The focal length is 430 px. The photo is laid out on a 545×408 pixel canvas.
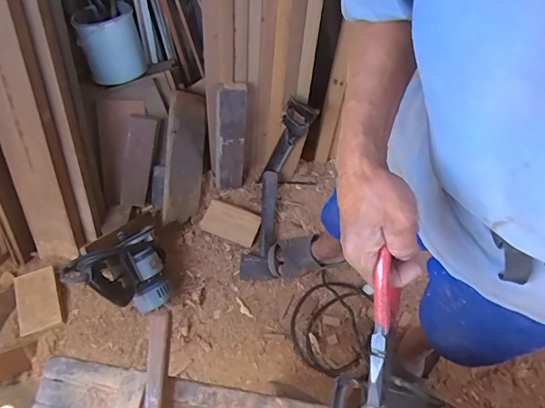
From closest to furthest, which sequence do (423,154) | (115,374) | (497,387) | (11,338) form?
1. (423,154)
2. (115,374)
3. (11,338)
4. (497,387)

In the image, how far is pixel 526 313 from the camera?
600mm

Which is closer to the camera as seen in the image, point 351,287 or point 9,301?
point 9,301

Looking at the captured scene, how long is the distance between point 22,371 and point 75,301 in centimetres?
19.6

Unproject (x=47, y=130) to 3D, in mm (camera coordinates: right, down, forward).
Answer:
(-539, -175, 994)

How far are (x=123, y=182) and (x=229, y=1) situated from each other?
0.591m

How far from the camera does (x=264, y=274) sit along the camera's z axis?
49.57 inches

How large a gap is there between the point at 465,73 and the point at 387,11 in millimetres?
105

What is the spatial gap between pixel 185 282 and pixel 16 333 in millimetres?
433

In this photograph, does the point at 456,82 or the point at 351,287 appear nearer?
the point at 456,82

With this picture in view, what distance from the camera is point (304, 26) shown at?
1084mm

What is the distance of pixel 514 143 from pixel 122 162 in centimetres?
107.6

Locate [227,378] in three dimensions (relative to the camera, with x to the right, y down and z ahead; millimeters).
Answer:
(-115, 446, 1121)

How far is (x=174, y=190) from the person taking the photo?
125.7 centimetres

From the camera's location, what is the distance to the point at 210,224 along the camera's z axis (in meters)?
1.295

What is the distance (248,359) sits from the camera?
45.60 inches

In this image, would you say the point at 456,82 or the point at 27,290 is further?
the point at 27,290

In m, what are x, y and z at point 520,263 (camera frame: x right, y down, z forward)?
(0.268, 0.064, 0.480)

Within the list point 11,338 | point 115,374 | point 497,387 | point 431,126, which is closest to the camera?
point 431,126

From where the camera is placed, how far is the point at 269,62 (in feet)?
3.781

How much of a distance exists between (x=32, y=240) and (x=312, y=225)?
0.808 m

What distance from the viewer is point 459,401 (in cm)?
117.8

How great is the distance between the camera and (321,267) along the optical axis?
50.19 inches
